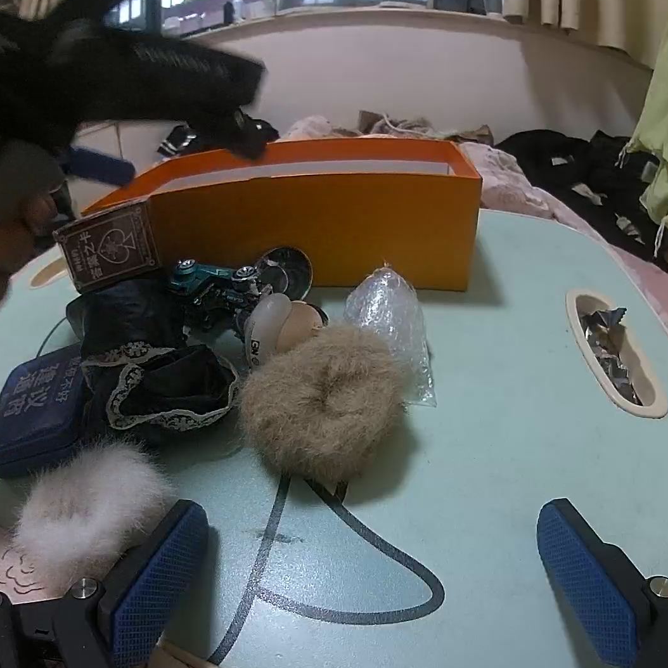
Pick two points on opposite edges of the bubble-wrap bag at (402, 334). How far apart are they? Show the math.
Physical size ≈ 4.9 cm
Edges: (361, 283), (432, 372)
Size in the image = sqrt((432 - 361)^2 + (372 - 283)^2) = 114 px
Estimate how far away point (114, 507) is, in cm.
8.7
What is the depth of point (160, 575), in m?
0.074
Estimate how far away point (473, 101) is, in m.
1.020
